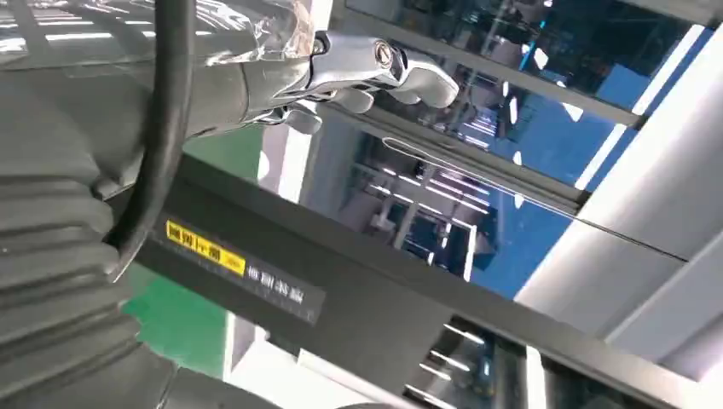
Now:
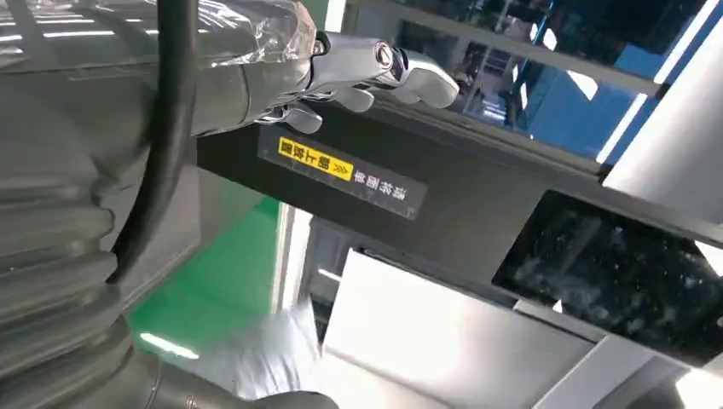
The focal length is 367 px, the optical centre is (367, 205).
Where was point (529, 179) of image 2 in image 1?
[434, 303]
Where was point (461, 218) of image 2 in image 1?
[364, 331]
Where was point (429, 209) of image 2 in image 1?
[329, 316]
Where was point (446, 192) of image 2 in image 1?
[345, 302]
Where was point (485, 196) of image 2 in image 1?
[387, 313]
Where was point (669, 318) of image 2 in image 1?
out of view
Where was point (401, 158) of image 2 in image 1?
[295, 261]
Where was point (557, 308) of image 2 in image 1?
out of view
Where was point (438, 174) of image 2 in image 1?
[336, 283]
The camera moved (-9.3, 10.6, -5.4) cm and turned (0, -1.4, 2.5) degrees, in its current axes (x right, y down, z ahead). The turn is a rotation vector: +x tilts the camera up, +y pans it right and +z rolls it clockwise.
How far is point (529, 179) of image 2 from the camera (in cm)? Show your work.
In image 1: (434, 303)
Lens distortion: small
With the camera's turn undone = (434, 303) rotated by (0, 1.4, -2.5) degrees = (448, 300)
Parallax in y = 300 - 179 = 121 px
Pixels from centre = 300 - 205 = 95 px
Depth = (focal length · move down - pixels from centre · move ahead) / parallax = (367 · 10.6 - 95 · (-5.4)) / 121 = (3890.2 - (-513)) / 121 = 4403.2 / 121 = 36.4 cm
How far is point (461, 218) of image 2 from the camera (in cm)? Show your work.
In image 1: (364, 331)
Lens distortion: small
With the camera's turn undone = (364, 331) rotated by (0, 1.4, -2.5) degrees = (378, 331)
Parallax in y = 331 - 218 = 113 px
Pixels from centre = 331 - 205 = 126 px
Depth = (focal length · move down - pixels from centre · move ahead) / parallax = (367 · 10.6 - 126 · (-5.4)) / 113 = (3890.2 - (-680.4)) / 113 = 4570.6 / 113 = 40.4 cm
